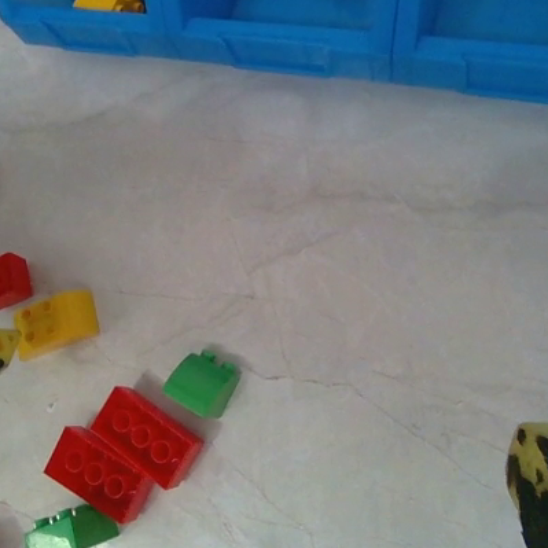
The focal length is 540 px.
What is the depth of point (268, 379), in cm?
33.6
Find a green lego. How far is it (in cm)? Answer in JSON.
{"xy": [201, 385], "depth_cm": 32.0}
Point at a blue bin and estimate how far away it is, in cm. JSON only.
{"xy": [481, 28], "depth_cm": 36.0}
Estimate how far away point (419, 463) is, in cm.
29.9
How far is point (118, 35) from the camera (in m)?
0.393
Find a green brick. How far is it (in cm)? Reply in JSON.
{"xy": [61, 536], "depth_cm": 29.6}
